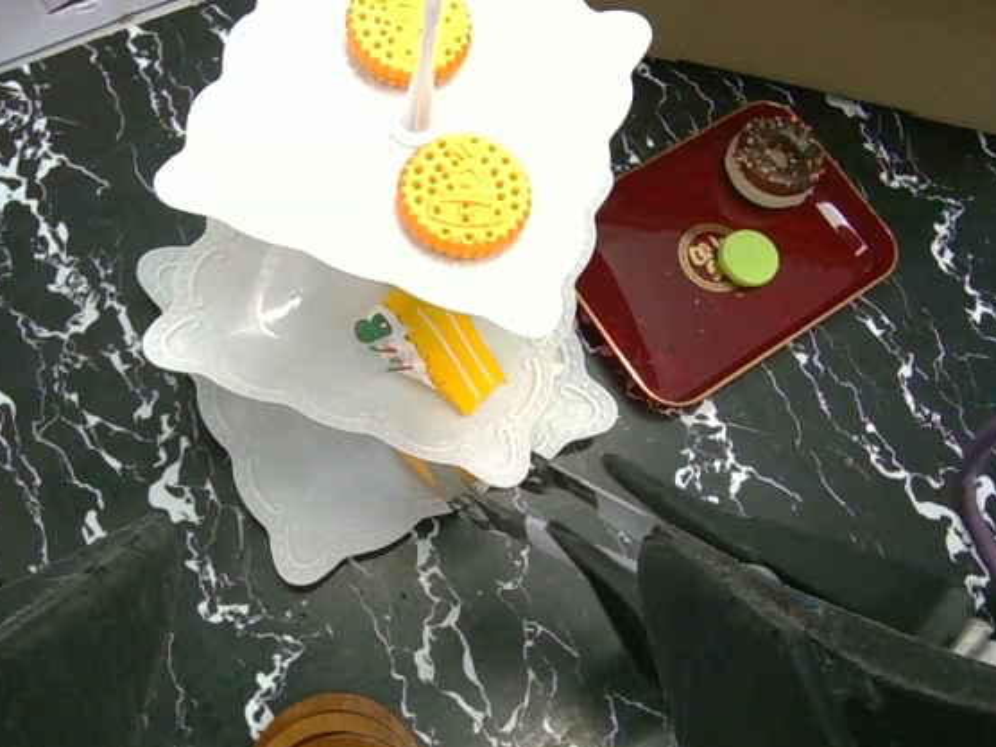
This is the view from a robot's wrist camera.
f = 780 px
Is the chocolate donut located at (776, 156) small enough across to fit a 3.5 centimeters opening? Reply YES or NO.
NO
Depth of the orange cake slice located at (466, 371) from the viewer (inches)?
about 15.1 inches
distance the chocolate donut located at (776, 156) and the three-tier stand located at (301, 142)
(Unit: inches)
about 17.4 inches
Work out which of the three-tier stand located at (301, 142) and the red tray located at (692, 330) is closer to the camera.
the three-tier stand
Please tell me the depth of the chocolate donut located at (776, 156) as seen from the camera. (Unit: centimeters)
about 57.2 centimeters
